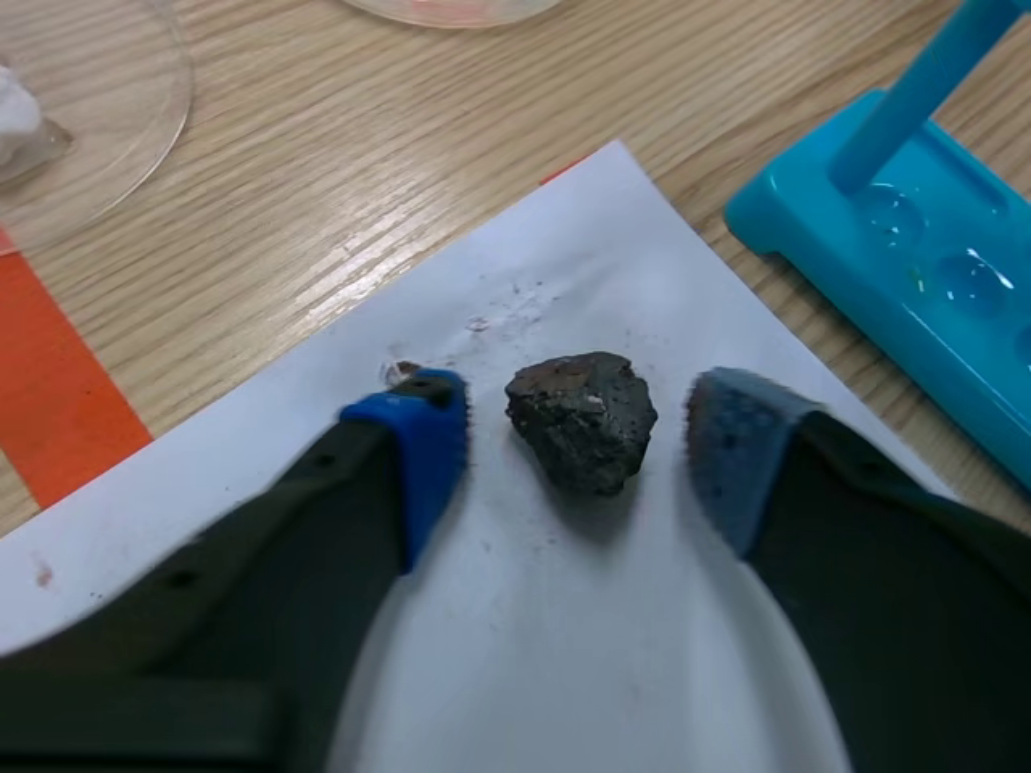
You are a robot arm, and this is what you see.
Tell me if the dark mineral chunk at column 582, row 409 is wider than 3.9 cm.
No.
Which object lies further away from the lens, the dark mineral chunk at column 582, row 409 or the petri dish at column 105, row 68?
The petri dish.
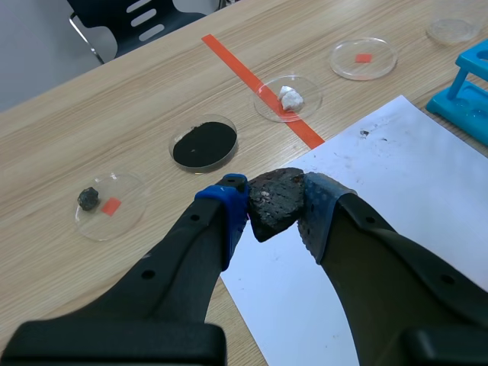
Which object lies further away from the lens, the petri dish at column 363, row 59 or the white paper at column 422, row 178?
The petri dish.
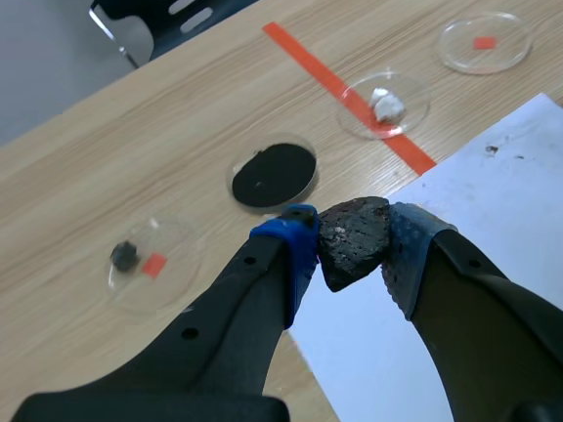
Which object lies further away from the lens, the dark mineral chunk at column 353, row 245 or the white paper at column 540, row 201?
The white paper.
